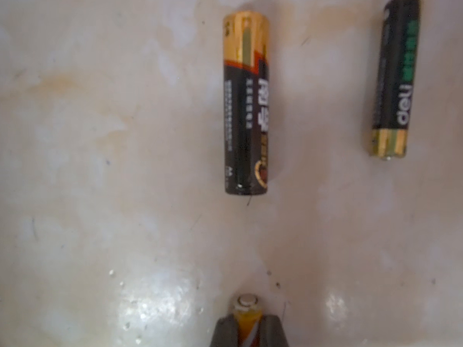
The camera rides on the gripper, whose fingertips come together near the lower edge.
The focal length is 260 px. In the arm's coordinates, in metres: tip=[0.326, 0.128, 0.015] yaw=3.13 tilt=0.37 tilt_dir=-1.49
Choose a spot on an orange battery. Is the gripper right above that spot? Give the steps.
Orange battery: pixel (247, 341)
Going straight down, the gripper lands at: (247, 339)
Gap right in the image ≈ 0.000 m
Gap up in the image ≈ 0.004 m
Image right, in the arm's axes = (cos(yaw), sin(yaw)) = (cos(3.13), sin(3.13)) = (-1.000, 0.012)
Image up, in the arm's axes = (-sin(yaw), cos(yaw)) = (-0.012, -1.000)
Move = gap right × image right + gap up × image up = 0.000 × (-1.000, 0.012) + 0.004 × (-0.012, -1.000) = (0.000, -0.004) m
New position = tip + move = (0.326, 0.128) + (0.000, -0.004) = (0.326, 0.124) m
Length of the move = √(0.000² + (-0.004)²) = 0.004 m
Lined up (within 0.02 m)? 0.004 < 0.02, so yes
